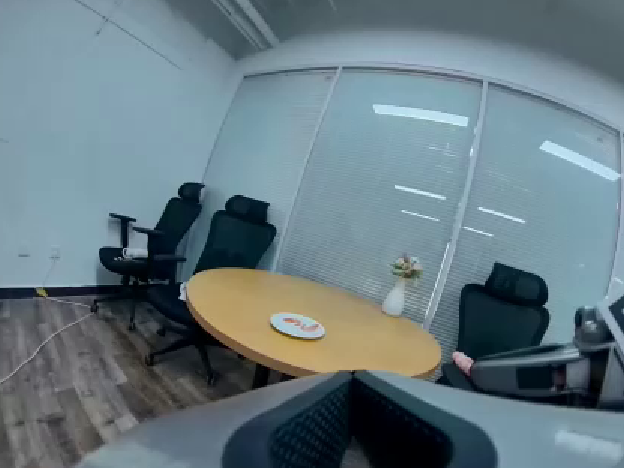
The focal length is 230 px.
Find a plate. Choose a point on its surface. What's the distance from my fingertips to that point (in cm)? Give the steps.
Where the fingertips would meet: pixel (357, 356), depth ≈ 11.0 cm
Plate: pixel (297, 326), depth ≈ 59.0 cm
Ahead = object depth - fingertip depth = 59.0 - 11.0 = 48.0 cm
Right of the fingertips ≈ -12.7 cm
Down from the fingertips ≈ 14.7 cm
Distance = √(ahead² + right² + down²) = √(48.0² + (-12.7)² + 14.7²) = 51.8 cm
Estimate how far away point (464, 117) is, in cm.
118.3
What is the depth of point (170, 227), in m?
1.58
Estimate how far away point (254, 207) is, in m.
1.51
